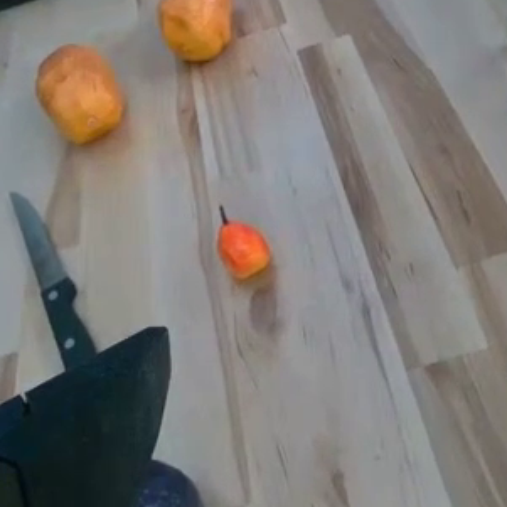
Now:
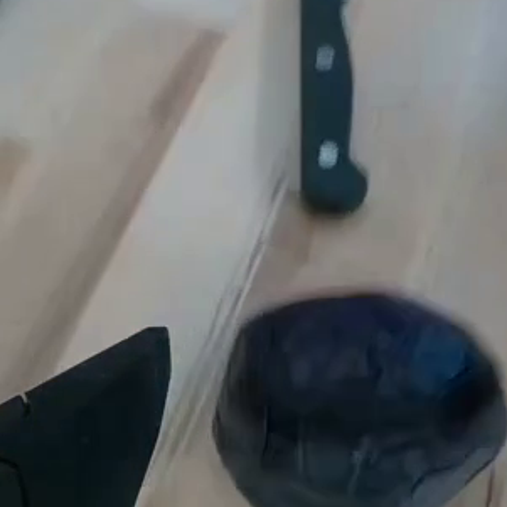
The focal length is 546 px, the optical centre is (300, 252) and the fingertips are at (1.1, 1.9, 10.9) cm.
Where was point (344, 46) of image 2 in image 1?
[79, 327]
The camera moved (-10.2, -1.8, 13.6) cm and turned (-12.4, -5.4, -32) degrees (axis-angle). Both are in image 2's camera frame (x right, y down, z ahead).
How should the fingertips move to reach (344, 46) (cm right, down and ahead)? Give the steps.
In image 1: (79, 327)
Lens distortion: small
Without the rotation = (79, 327) rotated by (12.4, 5.4, 32) degrees = (157, 101)
Parallax in x = 157 - 344 = -187 px
Pixels from centre = 157 - 300 = -143 px
Depth = (focal length * move right - pixels from centre * move ahead) / parallax = (546 * (-10.2) - (-143) * 13.6) / (-187) = (-5569.2 - (-1944.8)) / (-187) = -3624.4 / (-187) = 19.4 cm
Right of the camera = (x - centre x) * depth / focal length = (344 - 300) * 19.4 / 546 = 1.6 cm
Down from the camera = (y - centre y) * depth / focal length = (46 - 252) * 19.4 / 546 = -7.3 cm
From the fingertips = (right, down, depth) - fingertips = (1.6, -7.3, 19.4) - (1.1, 1.9, 10.9) = (0.5, -9.2, 8.5) cm
Between the fingers? no
